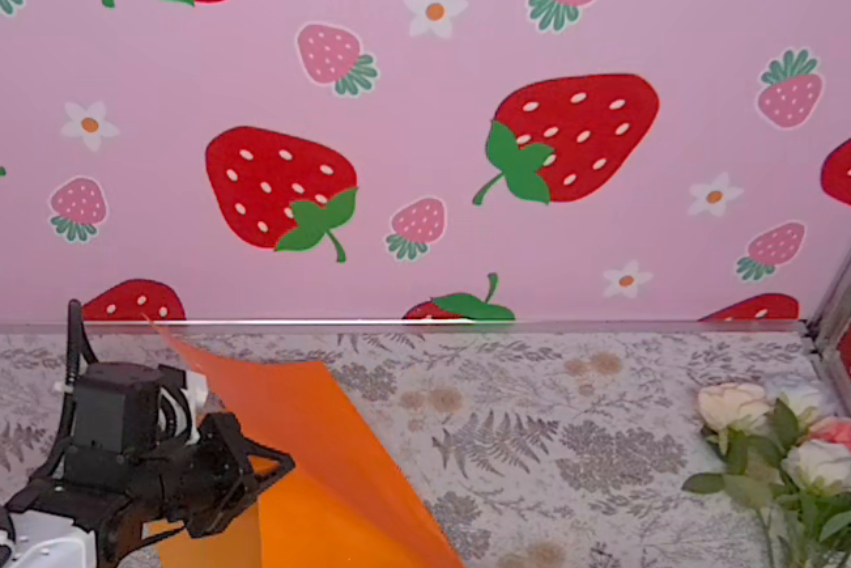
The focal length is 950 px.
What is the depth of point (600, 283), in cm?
123.7
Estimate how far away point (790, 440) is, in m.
1.086
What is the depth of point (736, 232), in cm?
116.8
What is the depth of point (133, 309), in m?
1.255
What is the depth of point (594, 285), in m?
1.238
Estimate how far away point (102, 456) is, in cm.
70.2
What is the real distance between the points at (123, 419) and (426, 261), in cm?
60.9
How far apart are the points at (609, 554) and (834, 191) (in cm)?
52.3
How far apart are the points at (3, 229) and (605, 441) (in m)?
0.764
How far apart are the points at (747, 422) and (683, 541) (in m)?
0.171
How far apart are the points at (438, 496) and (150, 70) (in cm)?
55.4
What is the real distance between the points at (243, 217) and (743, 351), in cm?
66.0
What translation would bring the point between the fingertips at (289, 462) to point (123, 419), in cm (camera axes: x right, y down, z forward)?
-11.6, -3.9, -17.1
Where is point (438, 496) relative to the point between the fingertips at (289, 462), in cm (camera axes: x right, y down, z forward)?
16.0, 4.7, 19.6
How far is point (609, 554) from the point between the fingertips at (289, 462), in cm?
38.6
